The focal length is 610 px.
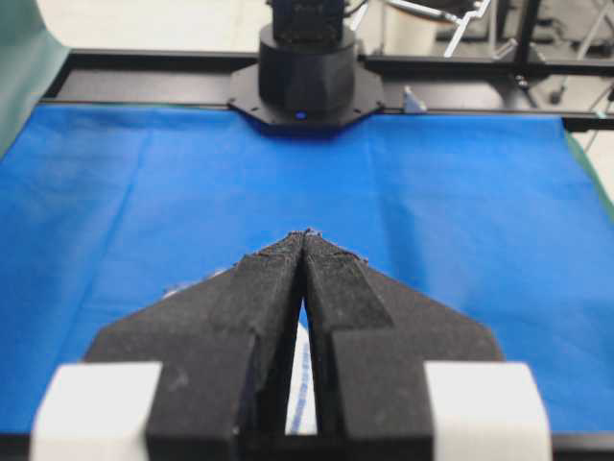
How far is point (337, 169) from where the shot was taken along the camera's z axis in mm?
721

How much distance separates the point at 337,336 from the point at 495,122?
2.547 feet

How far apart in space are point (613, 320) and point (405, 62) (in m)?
0.55

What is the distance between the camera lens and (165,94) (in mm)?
877

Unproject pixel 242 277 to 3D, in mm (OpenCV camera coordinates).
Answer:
(-11, 10, 122)

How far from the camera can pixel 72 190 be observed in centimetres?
67.6

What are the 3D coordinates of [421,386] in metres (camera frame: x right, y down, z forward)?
(0.018, 0.023, 0.086)

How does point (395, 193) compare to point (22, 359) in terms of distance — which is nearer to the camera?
point (22, 359)

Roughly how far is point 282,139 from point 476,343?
69.6cm

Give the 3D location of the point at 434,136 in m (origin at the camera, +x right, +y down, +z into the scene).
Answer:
(0.177, -0.114, 0.784)

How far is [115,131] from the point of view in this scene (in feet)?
2.57

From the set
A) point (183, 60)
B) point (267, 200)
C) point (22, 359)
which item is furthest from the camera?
point (183, 60)

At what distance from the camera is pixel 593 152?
770 millimetres

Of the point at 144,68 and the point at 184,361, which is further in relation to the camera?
the point at 144,68

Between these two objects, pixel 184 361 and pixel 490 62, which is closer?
pixel 184 361

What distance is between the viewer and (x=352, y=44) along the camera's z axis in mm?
783

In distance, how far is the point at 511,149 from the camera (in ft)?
2.51

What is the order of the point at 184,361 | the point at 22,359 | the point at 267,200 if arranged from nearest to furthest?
the point at 184,361 < the point at 22,359 < the point at 267,200

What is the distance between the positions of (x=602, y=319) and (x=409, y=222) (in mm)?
203

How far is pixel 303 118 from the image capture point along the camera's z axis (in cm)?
78.2

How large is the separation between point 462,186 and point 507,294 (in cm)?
17.5

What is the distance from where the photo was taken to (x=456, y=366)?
8.5 centimetres

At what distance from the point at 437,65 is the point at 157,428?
957mm
